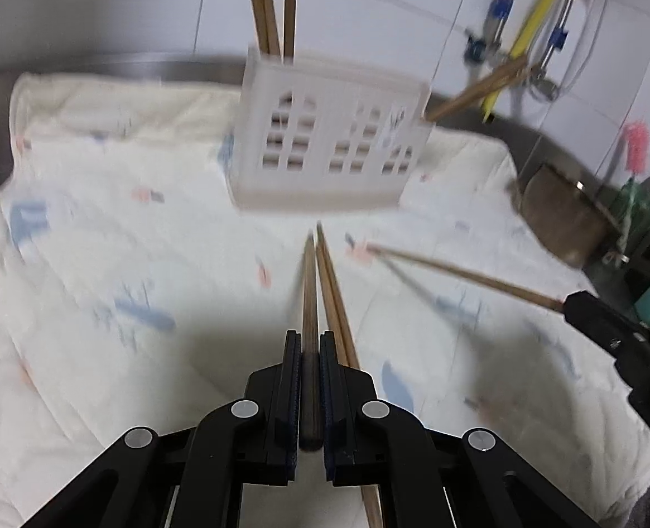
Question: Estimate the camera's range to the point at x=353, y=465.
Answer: approx. 6.2 centimeters

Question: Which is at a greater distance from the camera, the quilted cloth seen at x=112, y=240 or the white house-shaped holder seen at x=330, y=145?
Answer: the white house-shaped holder

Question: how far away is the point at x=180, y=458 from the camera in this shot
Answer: approx. 6.1 centimeters

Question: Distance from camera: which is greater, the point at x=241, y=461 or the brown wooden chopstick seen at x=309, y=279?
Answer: the brown wooden chopstick seen at x=309, y=279

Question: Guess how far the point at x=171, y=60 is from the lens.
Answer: approx. 28.6 centimeters

